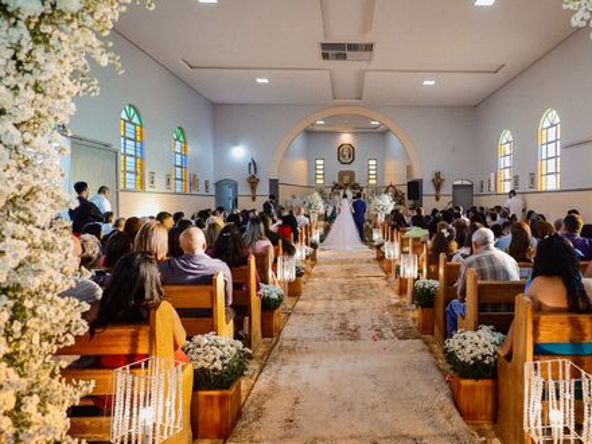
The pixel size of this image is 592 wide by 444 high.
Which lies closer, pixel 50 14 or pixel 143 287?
pixel 50 14

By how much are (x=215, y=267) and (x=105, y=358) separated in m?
1.45

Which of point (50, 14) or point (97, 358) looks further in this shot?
point (97, 358)

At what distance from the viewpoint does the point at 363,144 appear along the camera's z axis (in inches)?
1004

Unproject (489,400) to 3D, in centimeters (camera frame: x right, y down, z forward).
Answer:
(128, 118, 326)

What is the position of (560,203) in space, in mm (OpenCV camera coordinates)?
(5866, -400, 10725)

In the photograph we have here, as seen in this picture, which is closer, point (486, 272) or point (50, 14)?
point (50, 14)

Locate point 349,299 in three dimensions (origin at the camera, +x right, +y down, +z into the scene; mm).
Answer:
(775, 1111, 7263)

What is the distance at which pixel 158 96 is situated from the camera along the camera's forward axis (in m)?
12.7

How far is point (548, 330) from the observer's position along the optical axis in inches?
101

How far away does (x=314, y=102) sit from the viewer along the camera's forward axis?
55.4 feet

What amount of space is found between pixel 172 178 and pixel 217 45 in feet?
13.8

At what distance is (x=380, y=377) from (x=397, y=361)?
0.43 m

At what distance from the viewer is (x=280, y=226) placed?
8659mm

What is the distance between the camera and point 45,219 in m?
1.88

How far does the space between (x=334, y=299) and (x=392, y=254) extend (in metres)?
2.11

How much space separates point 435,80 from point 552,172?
13.1 ft

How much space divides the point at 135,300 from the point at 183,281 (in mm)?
1196

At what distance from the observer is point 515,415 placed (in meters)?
2.79

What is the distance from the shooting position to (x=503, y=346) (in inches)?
118

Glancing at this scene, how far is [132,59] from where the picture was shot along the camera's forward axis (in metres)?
11.1

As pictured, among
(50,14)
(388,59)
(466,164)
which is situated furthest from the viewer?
(466,164)

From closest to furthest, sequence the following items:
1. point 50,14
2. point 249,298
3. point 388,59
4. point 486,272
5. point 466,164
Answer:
point 50,14 → point 486,272 → point 249,298 → point 388,59 → point 466,164
